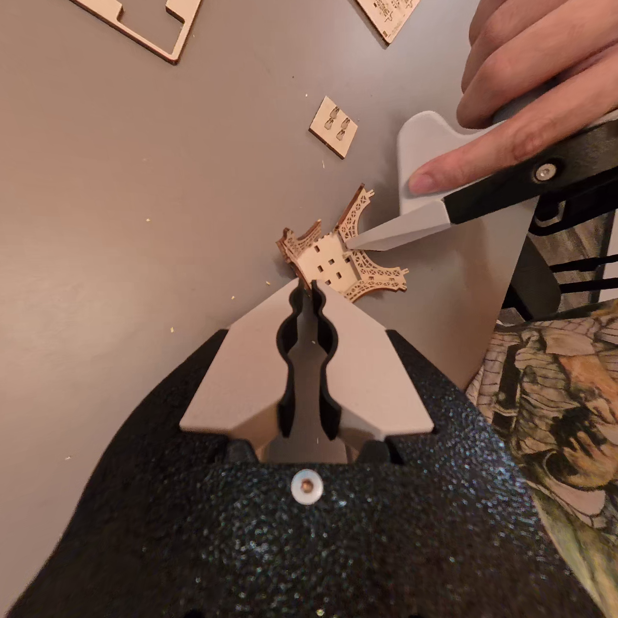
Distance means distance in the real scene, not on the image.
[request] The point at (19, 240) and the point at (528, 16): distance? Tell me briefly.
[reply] About 9 inches.
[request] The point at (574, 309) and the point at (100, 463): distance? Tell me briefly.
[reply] About 14 inches.
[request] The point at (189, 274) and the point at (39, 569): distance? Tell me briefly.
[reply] About 5 inches.
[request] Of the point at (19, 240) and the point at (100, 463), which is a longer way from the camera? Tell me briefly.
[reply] The point at (19, 240) is further.
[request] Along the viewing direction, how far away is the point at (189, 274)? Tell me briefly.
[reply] Its depth is about 6 inches.
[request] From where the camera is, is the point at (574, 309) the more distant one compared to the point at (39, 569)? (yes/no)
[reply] Yes
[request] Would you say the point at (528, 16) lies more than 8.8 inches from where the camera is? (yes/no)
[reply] No
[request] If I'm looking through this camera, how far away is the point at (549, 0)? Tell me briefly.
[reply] 4 inches from the camera.
